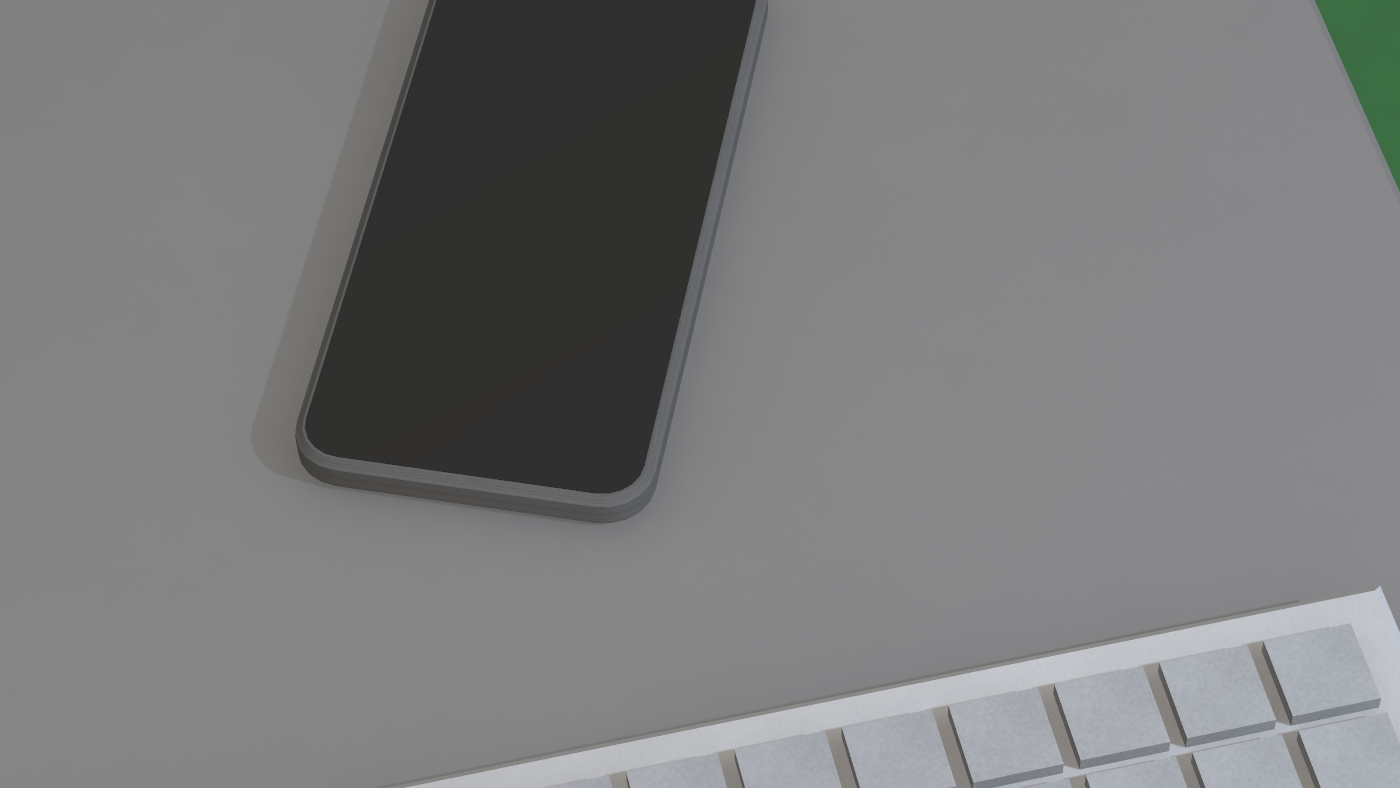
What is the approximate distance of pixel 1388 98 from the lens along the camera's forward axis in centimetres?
179.9

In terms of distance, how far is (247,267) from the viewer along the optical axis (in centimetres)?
72.2

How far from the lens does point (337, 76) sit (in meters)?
0.75

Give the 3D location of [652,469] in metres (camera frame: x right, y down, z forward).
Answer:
(-0.009, 0.014, 0.682)

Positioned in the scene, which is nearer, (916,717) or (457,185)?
(916,717)

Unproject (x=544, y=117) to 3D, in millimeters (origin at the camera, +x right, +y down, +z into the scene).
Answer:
(-31, -55, 734)

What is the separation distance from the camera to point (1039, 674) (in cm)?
64.5

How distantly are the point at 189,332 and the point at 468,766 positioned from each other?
0.11 meters

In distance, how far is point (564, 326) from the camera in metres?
0.70

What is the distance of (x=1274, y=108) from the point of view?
74.4 centimetres

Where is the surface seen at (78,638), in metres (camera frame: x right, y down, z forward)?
(-0.113, 0.044, 0.669)

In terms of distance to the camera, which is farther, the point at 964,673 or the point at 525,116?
the point at 525,116

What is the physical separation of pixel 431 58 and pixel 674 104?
0.166 ft

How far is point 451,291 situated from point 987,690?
13.7 centimetres

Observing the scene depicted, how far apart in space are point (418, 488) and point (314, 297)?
0.179ft

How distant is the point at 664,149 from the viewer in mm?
728

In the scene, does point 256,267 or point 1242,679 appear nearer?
point 1242,679

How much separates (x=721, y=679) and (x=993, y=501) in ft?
0.21

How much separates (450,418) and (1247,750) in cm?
16.1

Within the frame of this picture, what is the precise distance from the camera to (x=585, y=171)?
28.55 inches

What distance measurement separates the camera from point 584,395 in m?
0.69
